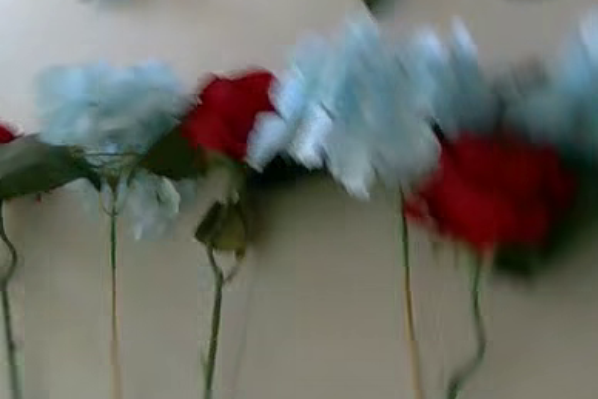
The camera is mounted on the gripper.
Query: From this camera angle, which side of the red flower at (x=478, y=193) should you search to find the blue flower at (x=362, y=103): right or left?
Result: left
Query: Which horizontal direction in the image must a gripper holding the red flower at (x=478, y=193) go to deliver it to the blue flower at (x=362, y=103), right or left?
Result: left
